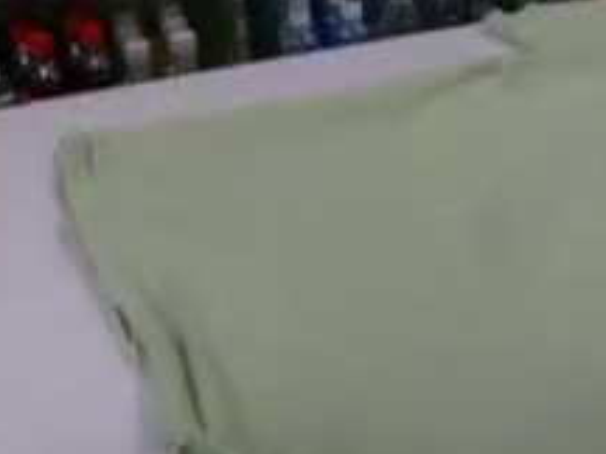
**Is the spot at pixel [506, 203] more than 120 cm from where the picture was taken? Format: JSON**
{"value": false}

**quick q: the spot at pixel [374, 54] under 30 cm from the cam? Format: JSON**
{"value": false}

**Tell me how far it is between the spot at pixel [506, 203] and the spot at pixel [130, 248]. Report lengths in centimetres. Format: JSON**
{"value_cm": 19.8}

**The spot at pixel [130, 248] or the spot at pixel [444, 354]: which one is nearer the camera? Format: JSON**
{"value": "spot at pixel [444, 354]"}

**Say the depth of the spot at pixel [402, 334]. Report lengths in centimetres. Format: JSON**
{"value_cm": 40.5}

**need distance the spot at pixel [402, 334] to the spot at pixel [293, 239]
Report lengths in centimetres. Format: JSON**
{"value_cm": 9.5}

**How far does the spot at pixel [444, 354] sit from the spot at pixel [374, 54] in centimetres? Format: JSON**
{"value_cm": 35.3}

**Can you tell how far the spot at pixel [293, 239] is from the camera in centimetres? Format: JSON**
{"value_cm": 47.7}

